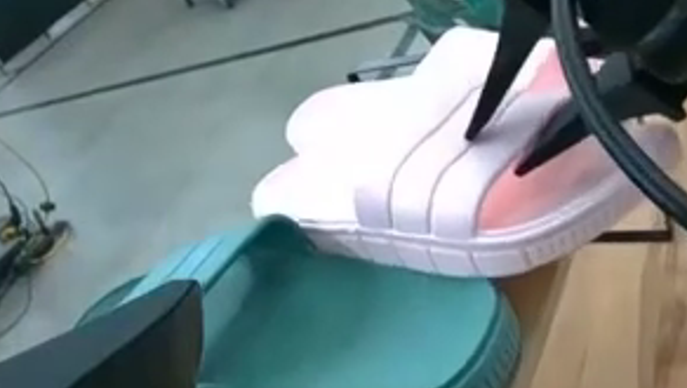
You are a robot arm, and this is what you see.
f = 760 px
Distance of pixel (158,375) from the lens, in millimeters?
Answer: 92
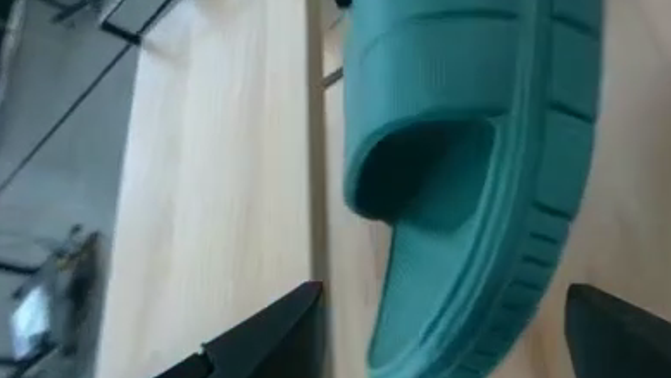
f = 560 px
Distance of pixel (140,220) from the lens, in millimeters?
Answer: 377
